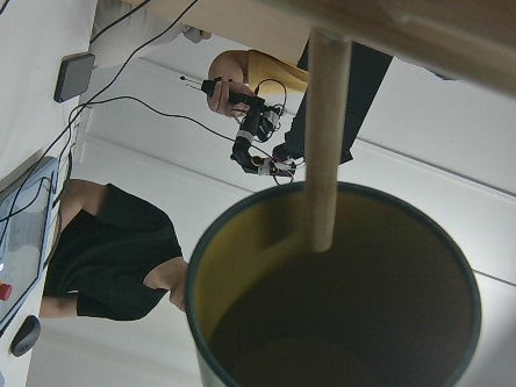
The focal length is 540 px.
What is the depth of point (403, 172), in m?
2.483
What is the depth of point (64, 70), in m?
0.964
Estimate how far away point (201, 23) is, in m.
0.955
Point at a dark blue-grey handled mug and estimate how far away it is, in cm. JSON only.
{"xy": [332, 350], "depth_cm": 20.0}
